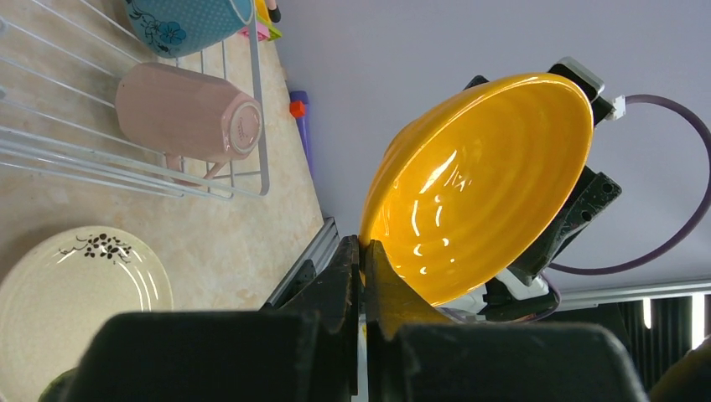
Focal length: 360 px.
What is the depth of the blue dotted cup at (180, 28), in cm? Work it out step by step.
Actual size ≈ 10.4 cm
Opposite edges: (133, 28), (241, 28)
Apparent size = 241 - 133 = 108 px
Depth = focal length · actual size / apparent size = 360 · 10.4 / 108 = 34.7 cm
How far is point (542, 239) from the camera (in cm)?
26.7
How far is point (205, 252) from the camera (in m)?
0.45
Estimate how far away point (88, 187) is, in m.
0.32
